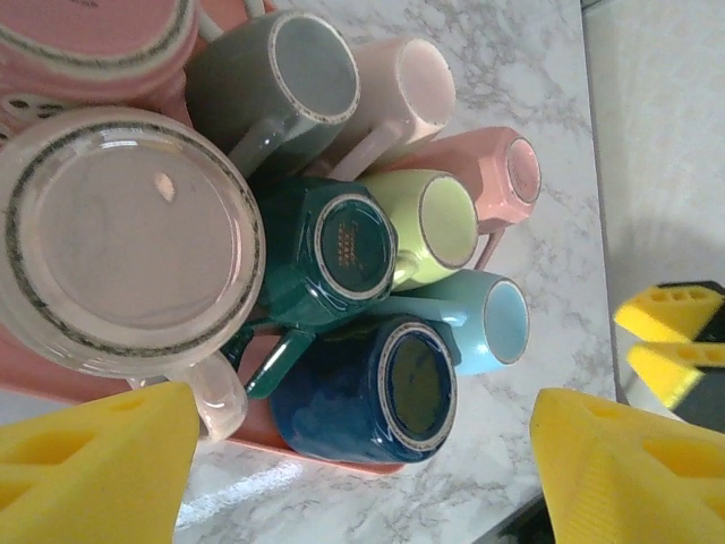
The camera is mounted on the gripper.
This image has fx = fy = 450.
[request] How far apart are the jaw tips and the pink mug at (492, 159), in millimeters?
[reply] 233
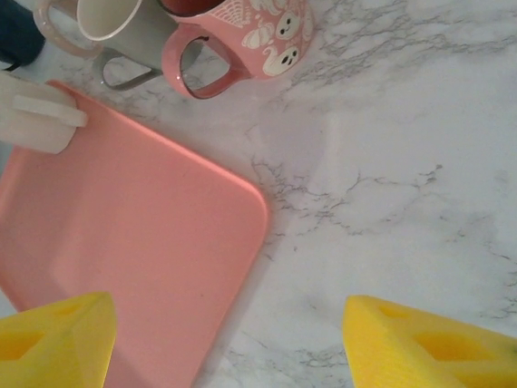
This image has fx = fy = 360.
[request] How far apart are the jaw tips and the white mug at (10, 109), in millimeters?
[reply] 375
